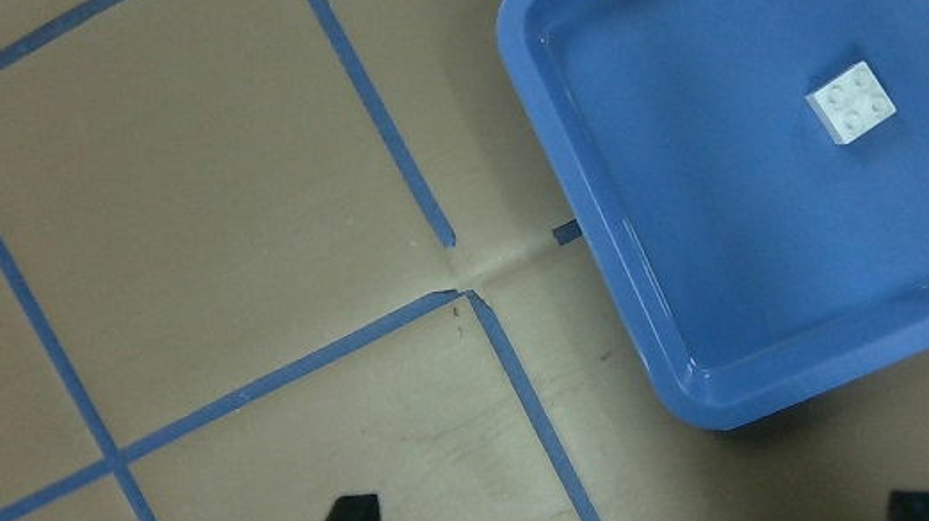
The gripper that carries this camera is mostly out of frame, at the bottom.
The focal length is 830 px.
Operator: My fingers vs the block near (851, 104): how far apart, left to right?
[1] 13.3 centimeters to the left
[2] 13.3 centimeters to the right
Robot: 2
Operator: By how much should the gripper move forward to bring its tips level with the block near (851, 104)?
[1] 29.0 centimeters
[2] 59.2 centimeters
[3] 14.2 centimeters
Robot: 1
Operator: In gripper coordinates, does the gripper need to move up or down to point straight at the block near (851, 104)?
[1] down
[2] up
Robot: 2
